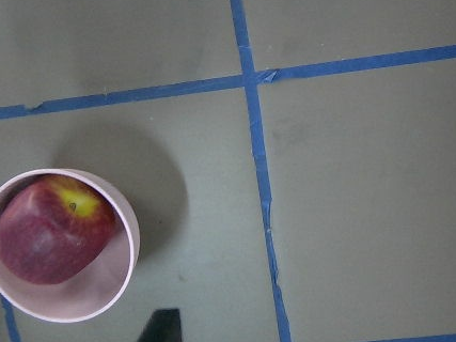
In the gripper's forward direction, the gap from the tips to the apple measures 0.188 m.
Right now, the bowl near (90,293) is 0.305 m from the gripper tips.
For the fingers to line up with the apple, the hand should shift 0.181 m left.
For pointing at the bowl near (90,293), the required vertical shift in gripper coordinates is down.
